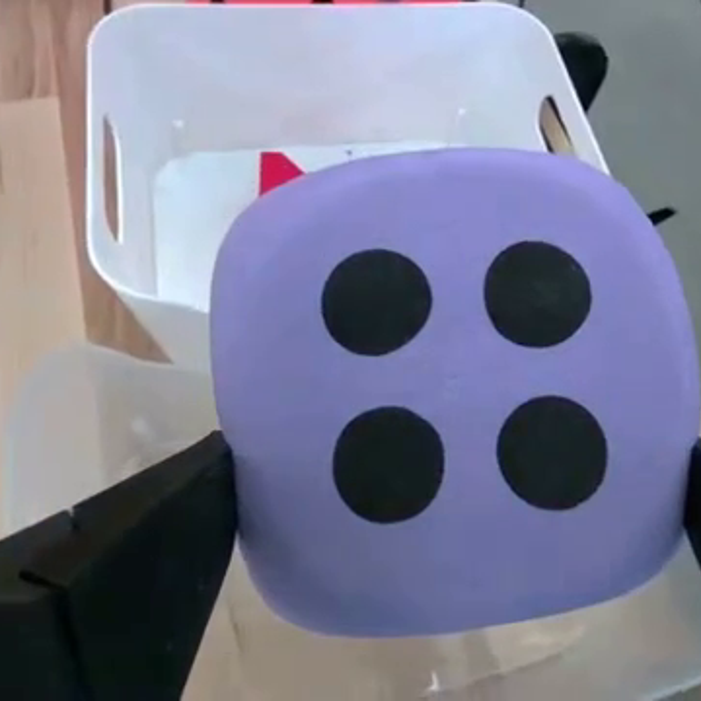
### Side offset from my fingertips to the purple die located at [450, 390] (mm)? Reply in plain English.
Probably 3 mm to the left.

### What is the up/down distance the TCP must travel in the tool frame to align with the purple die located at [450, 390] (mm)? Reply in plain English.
Approximately 16 mm up.

